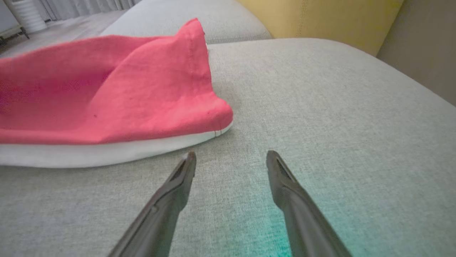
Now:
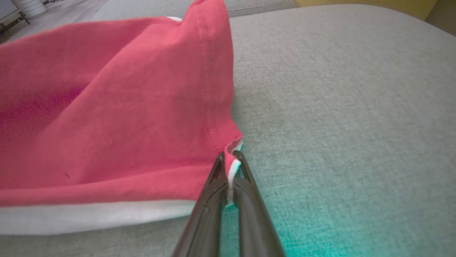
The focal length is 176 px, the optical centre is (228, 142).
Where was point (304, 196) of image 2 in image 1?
[245, 145]
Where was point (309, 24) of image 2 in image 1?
[272, 50]
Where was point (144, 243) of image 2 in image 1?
[137, 171]
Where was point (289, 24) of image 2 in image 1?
[257, 49]
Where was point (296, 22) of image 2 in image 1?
[263, 48]
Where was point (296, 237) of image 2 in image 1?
[237, 165]
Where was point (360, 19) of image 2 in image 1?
[310, 48]
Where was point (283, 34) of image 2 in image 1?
[251, 56]
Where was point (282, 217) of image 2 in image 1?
[229, 155]
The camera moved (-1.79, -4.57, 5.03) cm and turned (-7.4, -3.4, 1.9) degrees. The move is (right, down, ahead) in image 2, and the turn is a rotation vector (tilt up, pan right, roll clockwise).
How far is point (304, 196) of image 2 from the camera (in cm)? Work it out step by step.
Same point in image 1: (245, 145)
Lens distortion: small
Corrected for the turn = (245, 145) rotated by (7.4, 3.4, -1.9) degrees = (255, 121)
Shift in y = 121 - 196 = -75 px
Pixels from centre = 121 - 142 = -21 px
Depth = (focal length · move down - pixels from centre · move ahead) / shift = (176 · (-4.57) - (-21) · 5.03) / (-75) = (-804.32 - (-105.63)) / (-75) = -698.69 / (-75) = 9.3 cm
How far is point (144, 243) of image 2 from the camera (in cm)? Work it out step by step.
Same point in image 1: (137, 171)
Lens distortion: small
Corrected for the turn = (137, 171) rotated by (7.4, 3.4, -1.9) degrees = (152, 150)
Shift in y = 150 - 243 = -93 px
Pixels from centre = 150 - 142 = 8 px
Depth = (focal length · move down - pixels from centre · move ahead) / shift = (176 · (-4.57) - 8 · 5.03) / (-93) = (-804.32 - 40.24) / (-93) = -844.56 / (-93) = 9.1 cm
